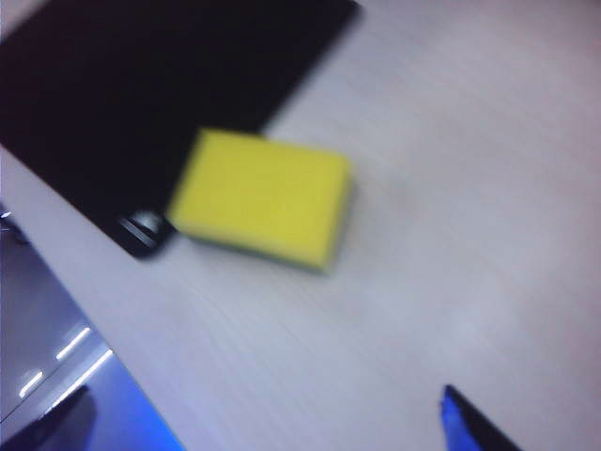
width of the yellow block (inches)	2.8
